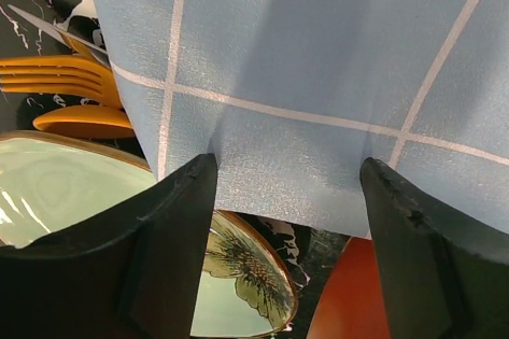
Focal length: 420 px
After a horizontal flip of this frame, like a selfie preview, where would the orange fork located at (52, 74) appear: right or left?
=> Right.
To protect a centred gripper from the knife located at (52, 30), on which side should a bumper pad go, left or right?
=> Left.
